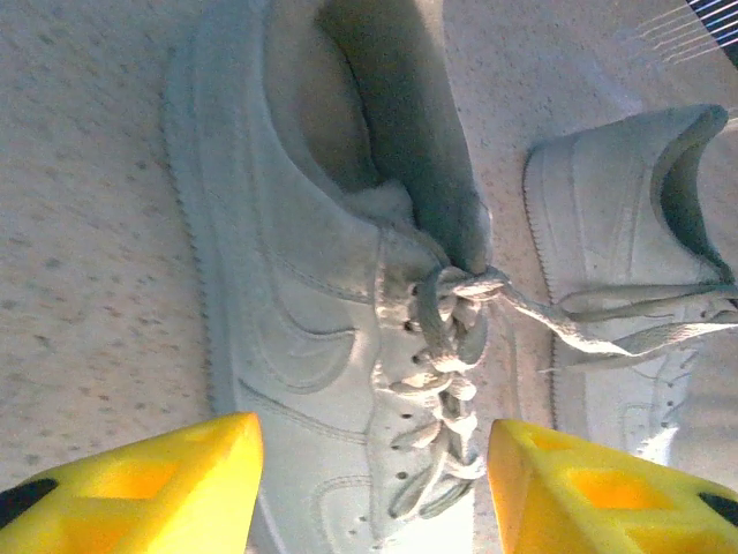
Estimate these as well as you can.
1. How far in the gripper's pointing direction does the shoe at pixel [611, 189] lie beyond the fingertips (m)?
roughly 0.208m
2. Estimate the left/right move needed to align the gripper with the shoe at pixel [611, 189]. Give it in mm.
right 147mm
